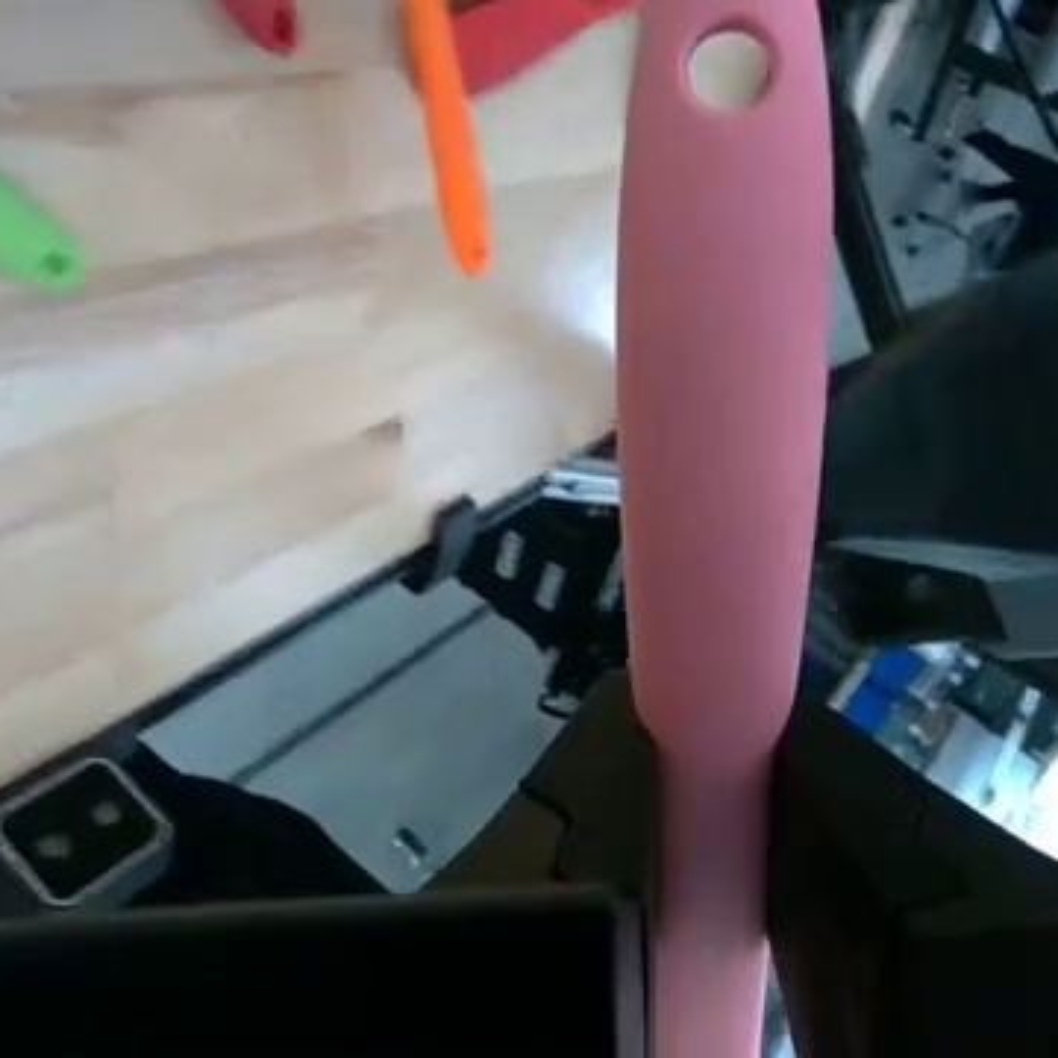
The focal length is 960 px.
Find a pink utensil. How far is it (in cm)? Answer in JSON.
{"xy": [724, 280], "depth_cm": 7.9}
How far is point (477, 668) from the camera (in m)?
3.198
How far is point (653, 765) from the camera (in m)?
0.082
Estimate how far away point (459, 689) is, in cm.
317.7
